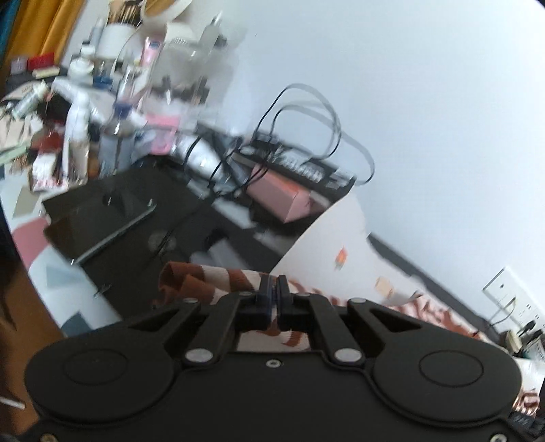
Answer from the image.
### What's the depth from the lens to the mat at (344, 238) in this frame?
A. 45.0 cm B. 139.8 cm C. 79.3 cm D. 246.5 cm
A.

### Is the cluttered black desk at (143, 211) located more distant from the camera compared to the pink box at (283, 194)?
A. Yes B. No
B.

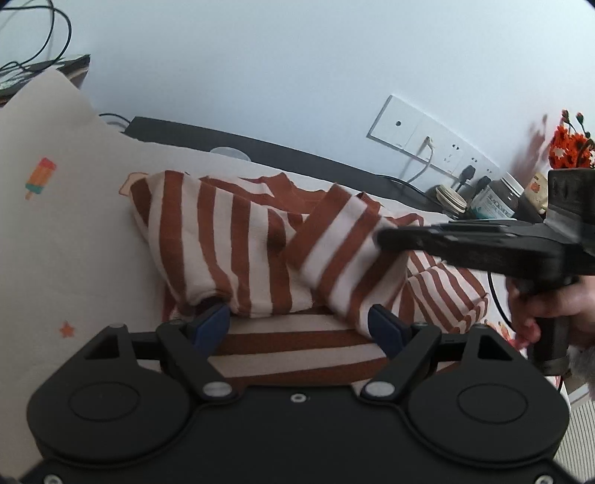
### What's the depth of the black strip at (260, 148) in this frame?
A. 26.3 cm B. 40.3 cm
B.

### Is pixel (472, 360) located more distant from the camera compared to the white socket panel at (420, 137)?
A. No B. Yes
A.

